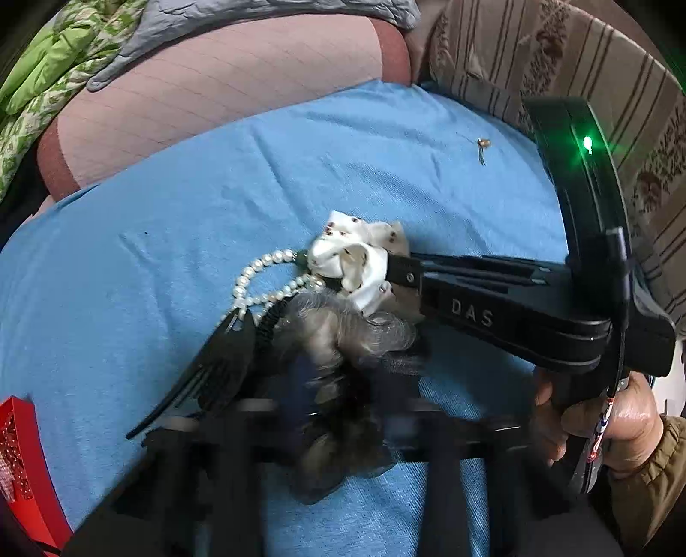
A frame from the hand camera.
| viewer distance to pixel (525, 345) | 7.2 centimetres |
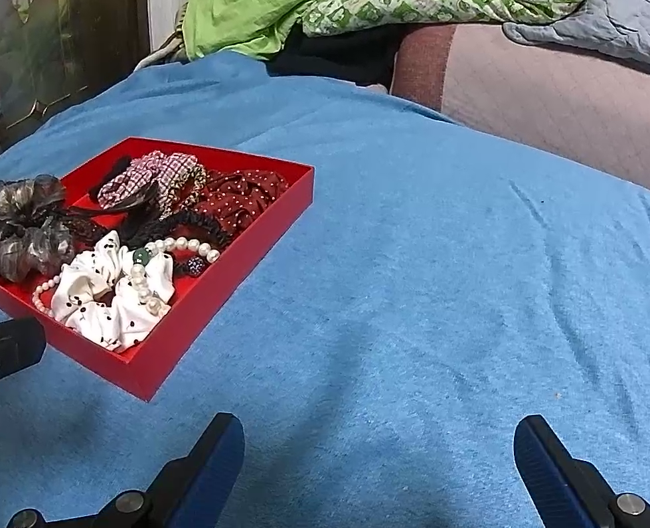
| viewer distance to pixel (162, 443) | 18.3 centimetres |
